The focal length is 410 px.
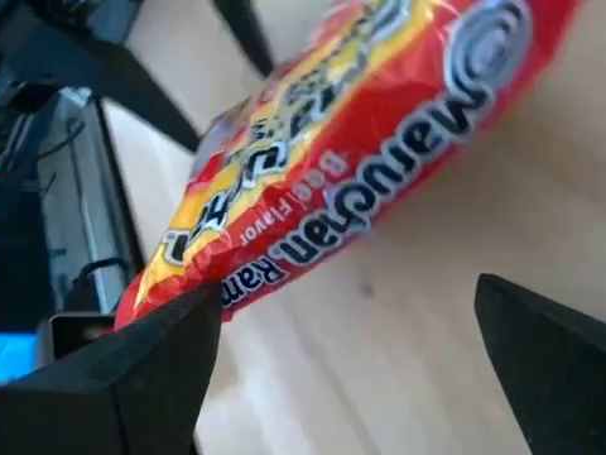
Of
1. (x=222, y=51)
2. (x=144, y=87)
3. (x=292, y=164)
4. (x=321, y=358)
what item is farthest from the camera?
(x=222, y=51)

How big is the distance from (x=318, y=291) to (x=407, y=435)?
0.195ft

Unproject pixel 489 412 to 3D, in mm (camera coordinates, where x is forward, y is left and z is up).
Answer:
(110, -51, -50)

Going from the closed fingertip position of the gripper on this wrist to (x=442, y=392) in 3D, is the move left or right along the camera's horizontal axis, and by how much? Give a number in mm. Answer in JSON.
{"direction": "right", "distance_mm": 29}

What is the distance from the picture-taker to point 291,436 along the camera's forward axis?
0.157 metres

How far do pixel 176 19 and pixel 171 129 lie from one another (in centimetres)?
16.2

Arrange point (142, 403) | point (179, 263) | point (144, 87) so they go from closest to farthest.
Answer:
point (142, 403)
point (179, 263)
point (144, 87)

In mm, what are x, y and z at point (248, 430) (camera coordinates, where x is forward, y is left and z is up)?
(174, 23, -86)

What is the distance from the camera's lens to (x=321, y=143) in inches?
3.19

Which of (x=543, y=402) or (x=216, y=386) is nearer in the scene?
(x=543, y=402)

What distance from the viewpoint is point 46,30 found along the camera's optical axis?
15.5cm

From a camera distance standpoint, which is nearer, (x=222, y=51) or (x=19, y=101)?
(x=19, y=101)

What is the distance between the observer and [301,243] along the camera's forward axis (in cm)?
9.2

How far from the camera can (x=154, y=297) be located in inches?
4.44

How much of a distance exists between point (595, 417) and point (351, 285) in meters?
0.091

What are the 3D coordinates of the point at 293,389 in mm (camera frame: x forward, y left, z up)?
(160, 4, -64)

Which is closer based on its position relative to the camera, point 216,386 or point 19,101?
point 19,101

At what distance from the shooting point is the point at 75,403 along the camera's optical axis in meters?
0.049

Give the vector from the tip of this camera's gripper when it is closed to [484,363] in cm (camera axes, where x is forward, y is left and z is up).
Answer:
(0.4, -3.8, -1.9)

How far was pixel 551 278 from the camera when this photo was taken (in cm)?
10.5

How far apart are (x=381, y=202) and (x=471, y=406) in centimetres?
7.0

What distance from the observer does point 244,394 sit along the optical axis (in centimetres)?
18.0

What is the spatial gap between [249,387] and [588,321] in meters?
0.139

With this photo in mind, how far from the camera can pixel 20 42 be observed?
0.154 meters

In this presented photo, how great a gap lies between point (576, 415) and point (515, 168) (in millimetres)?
70

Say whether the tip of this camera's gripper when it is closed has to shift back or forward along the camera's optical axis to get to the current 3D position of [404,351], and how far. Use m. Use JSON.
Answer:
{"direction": "forward", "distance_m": 0.021}

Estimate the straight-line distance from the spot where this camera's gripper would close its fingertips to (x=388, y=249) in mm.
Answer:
39
